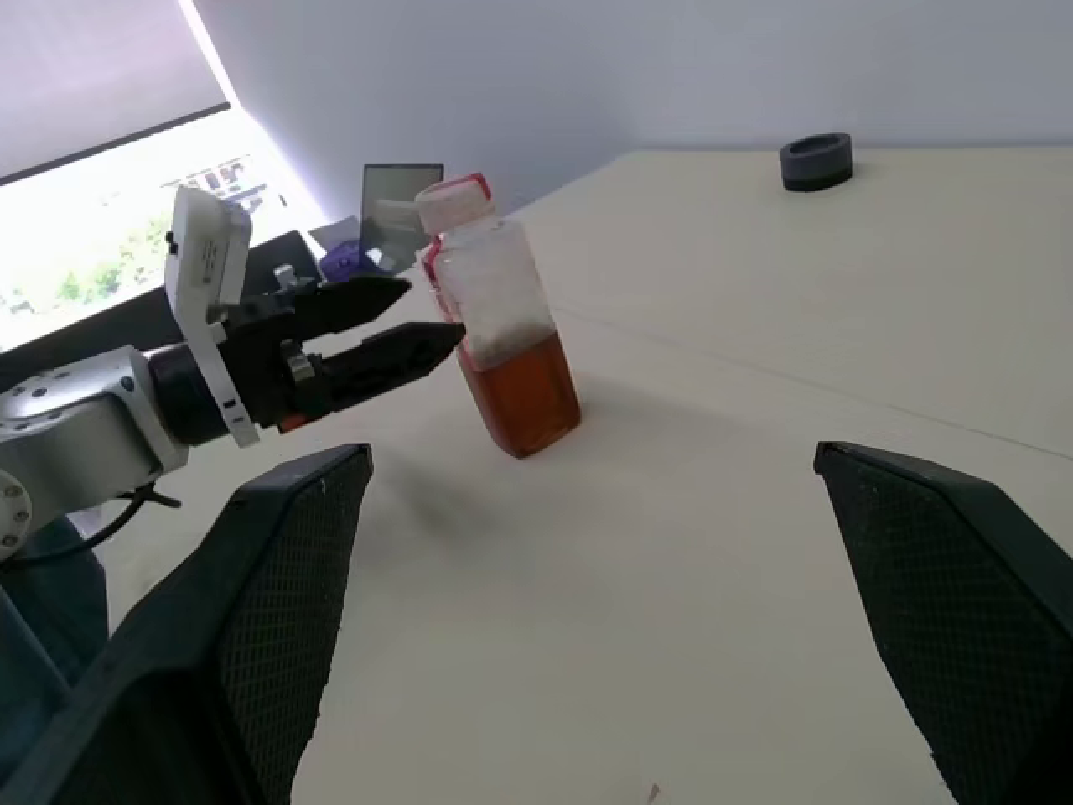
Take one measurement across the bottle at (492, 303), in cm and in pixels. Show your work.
True size: about 16.7 cm
Edge pixels: (451, 181), (541, 450)
Size in the image = sqrt((541 - 451)^2 + (450 - 181)^2) = 284 px
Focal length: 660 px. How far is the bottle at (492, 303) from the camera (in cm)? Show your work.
Distance = focal length * true size / size in the image = 660 * 16.7 / 284 = 38.8 cm
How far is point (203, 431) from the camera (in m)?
0.316
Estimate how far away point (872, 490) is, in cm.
8.7
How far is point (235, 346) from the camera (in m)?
0.295
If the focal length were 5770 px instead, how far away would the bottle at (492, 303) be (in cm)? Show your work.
Distance = focal length * true size / size in the image = 5770 * 16.7 / 284 = 339.3 cm
